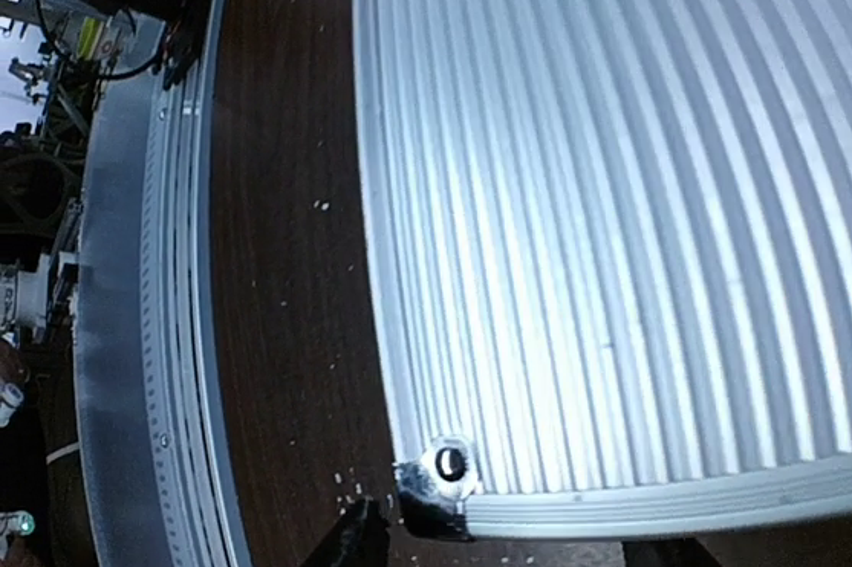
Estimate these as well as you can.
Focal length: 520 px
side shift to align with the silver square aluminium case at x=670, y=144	Right 0.022m
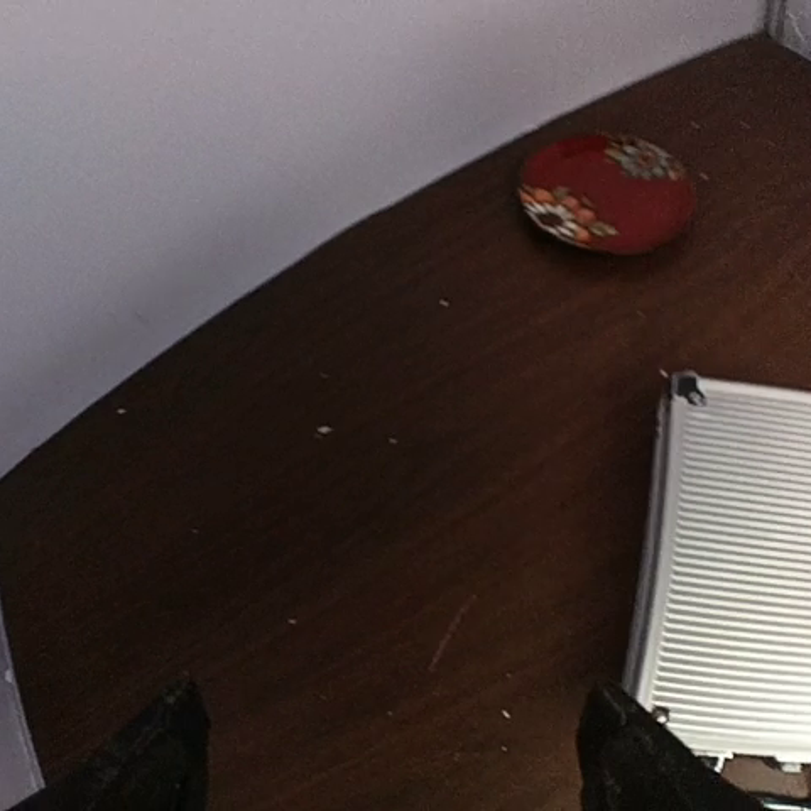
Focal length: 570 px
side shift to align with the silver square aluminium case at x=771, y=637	Right 0.189m
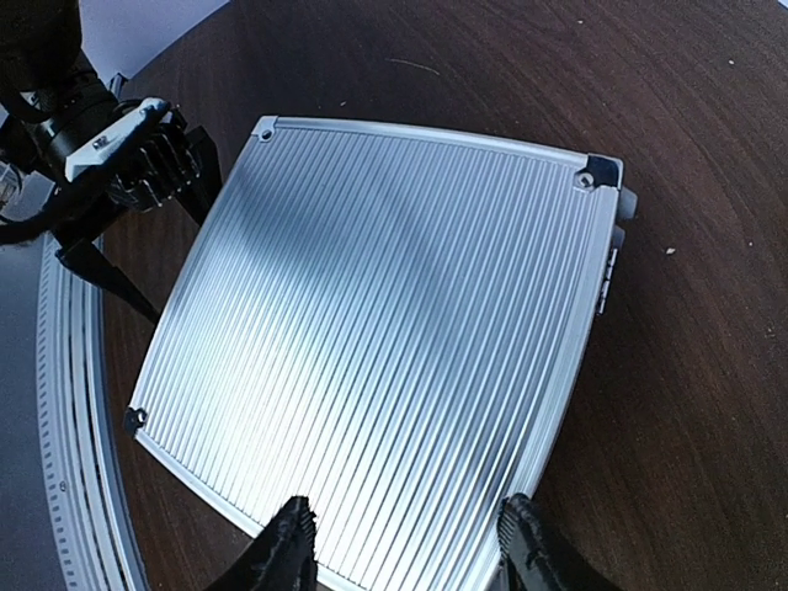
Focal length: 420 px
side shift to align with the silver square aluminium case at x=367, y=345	Left 0.014m
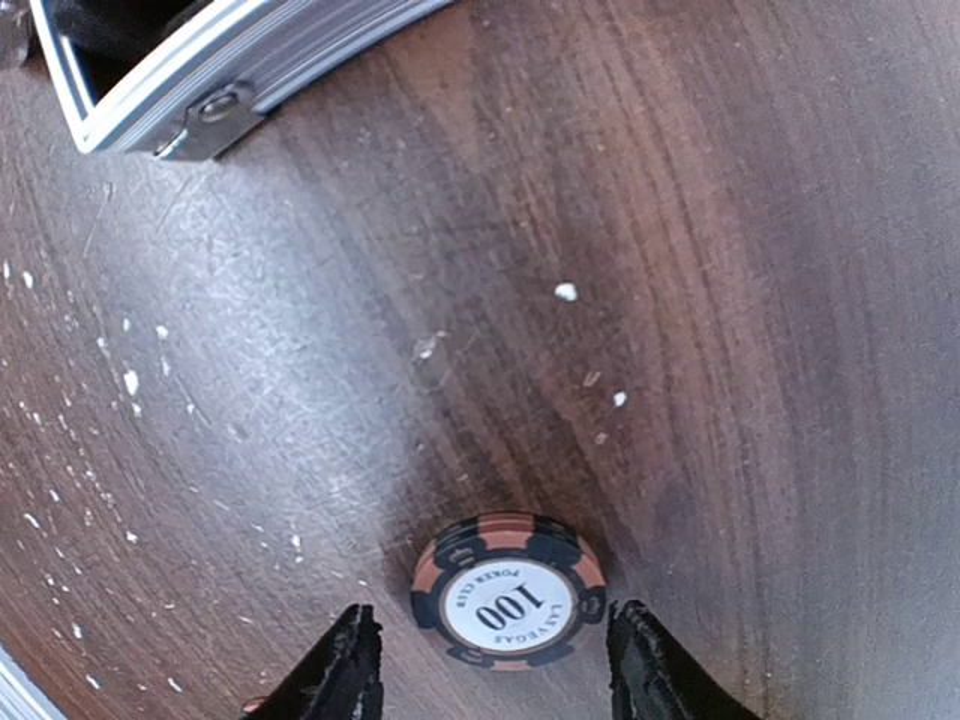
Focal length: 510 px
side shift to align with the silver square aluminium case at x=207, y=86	Left 0.038m
